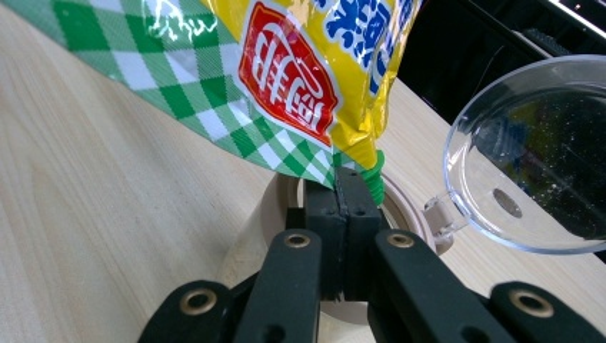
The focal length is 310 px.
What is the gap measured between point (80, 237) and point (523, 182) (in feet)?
0.722

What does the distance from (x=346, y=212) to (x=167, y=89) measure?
51mm

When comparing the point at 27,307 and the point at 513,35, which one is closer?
the point at 27,307

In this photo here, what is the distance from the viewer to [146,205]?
19.2cm

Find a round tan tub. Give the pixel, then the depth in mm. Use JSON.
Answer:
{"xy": [400, 215], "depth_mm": 147}

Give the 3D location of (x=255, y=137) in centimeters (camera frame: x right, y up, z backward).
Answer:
(-1.2, 0.8, -7.9)

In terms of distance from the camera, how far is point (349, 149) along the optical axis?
4.34 inches

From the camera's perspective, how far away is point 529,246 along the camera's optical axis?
130 millimetres

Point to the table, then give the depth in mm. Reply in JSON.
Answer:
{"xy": [93, 229], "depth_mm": 169}

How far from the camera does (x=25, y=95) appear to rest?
202 mm

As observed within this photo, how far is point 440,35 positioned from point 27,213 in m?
1.962

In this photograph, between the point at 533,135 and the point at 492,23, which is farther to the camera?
the point at 492,23

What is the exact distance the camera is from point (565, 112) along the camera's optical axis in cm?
12.9

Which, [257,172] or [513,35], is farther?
[513,35]

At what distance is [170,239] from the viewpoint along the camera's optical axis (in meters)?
0.185

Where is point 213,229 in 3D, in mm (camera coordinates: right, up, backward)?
(-58, -38, -202)

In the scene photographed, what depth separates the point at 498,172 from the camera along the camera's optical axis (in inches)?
5.61

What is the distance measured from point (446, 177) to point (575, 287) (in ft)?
1.175

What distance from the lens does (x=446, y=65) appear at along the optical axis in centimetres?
172.7
